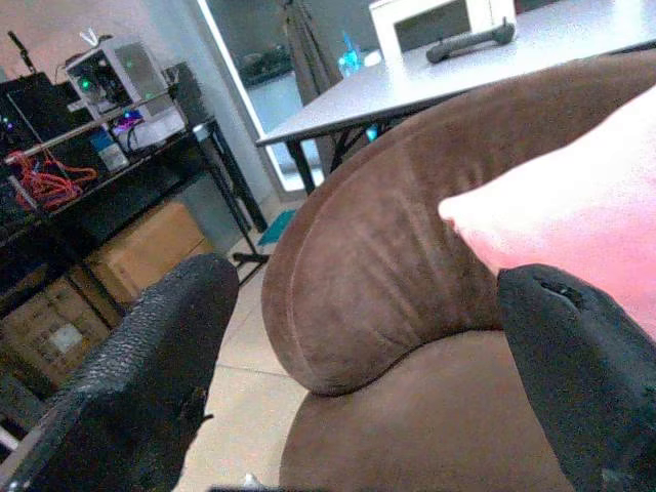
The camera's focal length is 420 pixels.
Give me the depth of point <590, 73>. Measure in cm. 57.4 centimetres
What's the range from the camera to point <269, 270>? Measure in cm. 69.3 centimetres
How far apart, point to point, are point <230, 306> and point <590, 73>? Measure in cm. 66.4 centimetres
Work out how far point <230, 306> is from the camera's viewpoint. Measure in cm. 9.6 centimetres
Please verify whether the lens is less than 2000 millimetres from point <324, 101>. Yes
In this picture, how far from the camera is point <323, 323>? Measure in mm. 650 millimetres
